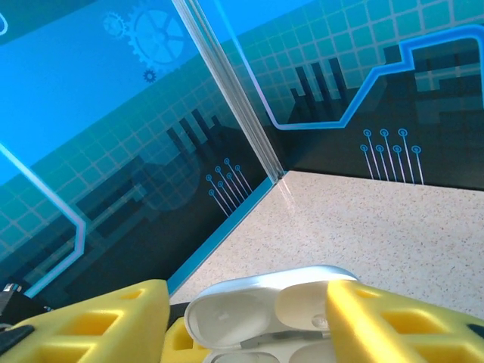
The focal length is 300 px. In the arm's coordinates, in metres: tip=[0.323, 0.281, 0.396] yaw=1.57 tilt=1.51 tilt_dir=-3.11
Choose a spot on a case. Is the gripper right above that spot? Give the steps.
Case: pixel (265, 318)
Spot straight below the gripper: (247, 294)
Gap right in the image ≈ 0.002 m
Gap up in the image ≈ -0.004 m
Image right, in the arm's axes = (cos(yaw), sin(yaw)) = (cos(1.57), sin(1.57)) = (0.001, 1.000)
Image up, in the arm's axes = (-sin(yaw), cos(yaw)) = (-1.000, 0.001)
Move = gap right * image right + gap up * image up = 0.002 * (0.001, 1.000) + (-0.004) * (-1.000, 0.001) = (0.004, 0.002) m
New position = tip + move = (0.323, 0.281) + (0.004, 0.002) = (0.327, 0.283) m
Distance to move = sqrt(0.004^2 + 0.002^2) = 0.004 m
Lined up (within 0.02 m)? 0.004 < 0.02, so yes
